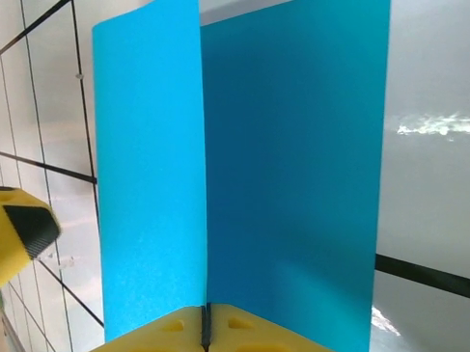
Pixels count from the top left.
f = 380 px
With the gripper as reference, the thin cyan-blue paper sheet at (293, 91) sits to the right.
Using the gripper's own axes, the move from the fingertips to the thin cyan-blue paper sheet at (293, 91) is 2.2 centimetres right, 5.1 centimetres up and 3.1 centimetres forward.
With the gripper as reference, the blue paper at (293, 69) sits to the right.
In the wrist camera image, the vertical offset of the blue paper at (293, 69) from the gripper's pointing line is 5.6 centimetres up.
